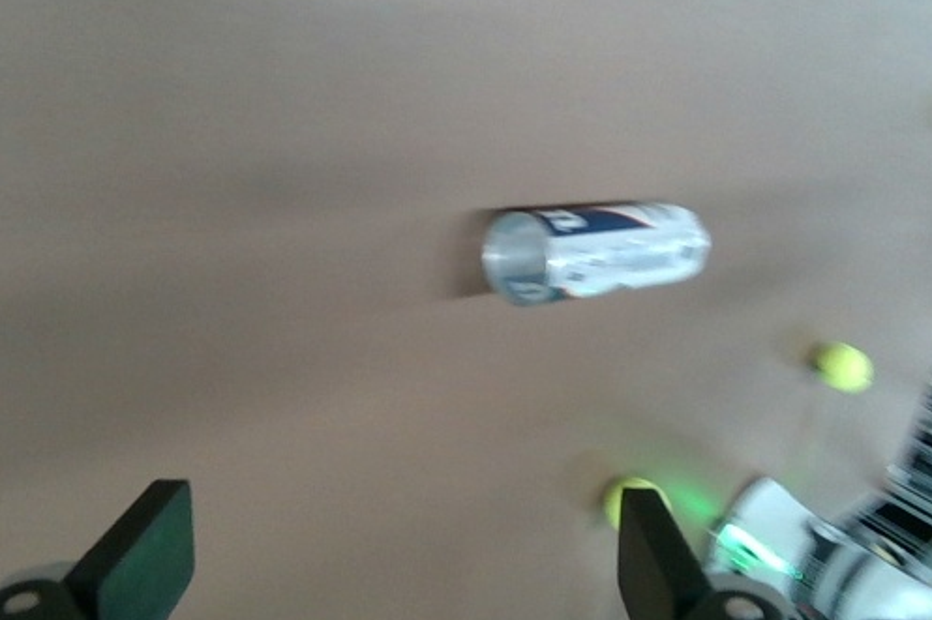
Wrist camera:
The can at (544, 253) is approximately 0.073 meters in width.
